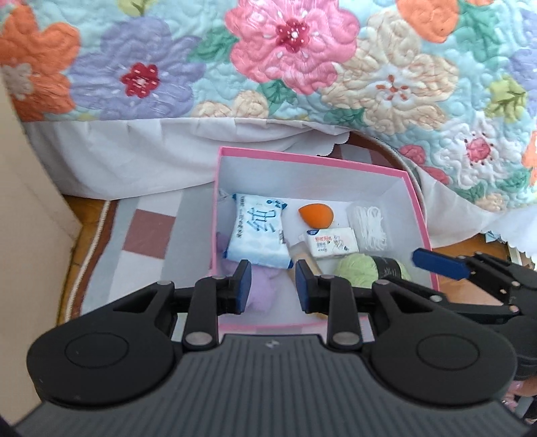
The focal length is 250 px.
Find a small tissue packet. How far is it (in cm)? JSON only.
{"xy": [338, 241], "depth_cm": 36.9}
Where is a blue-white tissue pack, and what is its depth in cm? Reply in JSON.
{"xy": [258, 240], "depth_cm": 31.0}
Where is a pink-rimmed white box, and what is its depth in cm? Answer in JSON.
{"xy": [297, 179], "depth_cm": 36.1}
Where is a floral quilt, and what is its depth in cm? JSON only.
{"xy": [439, 79], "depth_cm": 20.5}
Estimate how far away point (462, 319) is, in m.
0.056
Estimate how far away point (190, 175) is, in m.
0.365
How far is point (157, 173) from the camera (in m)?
0.340
